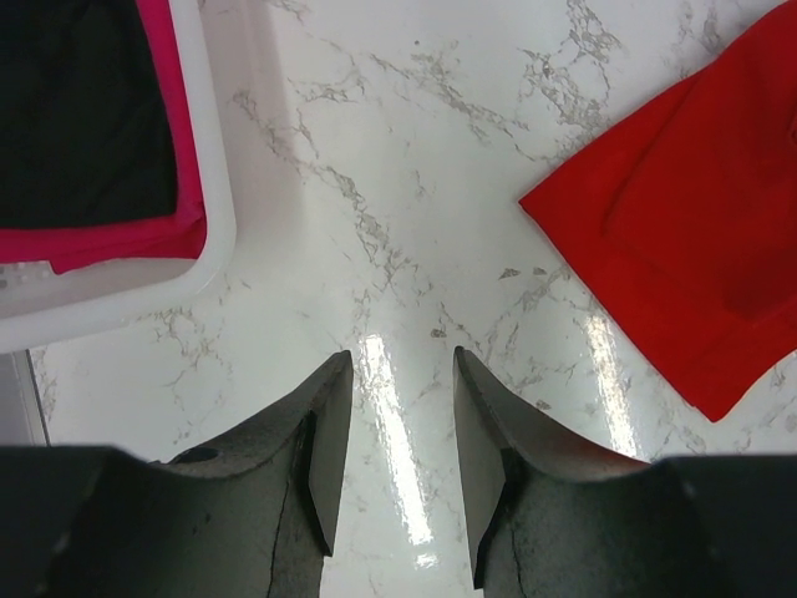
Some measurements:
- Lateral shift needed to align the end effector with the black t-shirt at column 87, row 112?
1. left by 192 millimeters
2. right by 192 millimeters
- 1
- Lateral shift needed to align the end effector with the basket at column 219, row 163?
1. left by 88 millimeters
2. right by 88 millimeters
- 1
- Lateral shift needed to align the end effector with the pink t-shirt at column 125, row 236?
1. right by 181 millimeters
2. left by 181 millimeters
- 2
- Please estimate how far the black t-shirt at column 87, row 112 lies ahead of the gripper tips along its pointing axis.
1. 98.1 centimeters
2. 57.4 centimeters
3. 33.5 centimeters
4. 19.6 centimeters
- 4
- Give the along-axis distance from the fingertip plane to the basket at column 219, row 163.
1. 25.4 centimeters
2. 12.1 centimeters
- 2
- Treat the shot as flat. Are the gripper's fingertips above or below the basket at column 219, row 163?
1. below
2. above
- 1
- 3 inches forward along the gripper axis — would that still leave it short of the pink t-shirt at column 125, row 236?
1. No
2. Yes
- 2
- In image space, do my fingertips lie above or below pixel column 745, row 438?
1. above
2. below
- 1
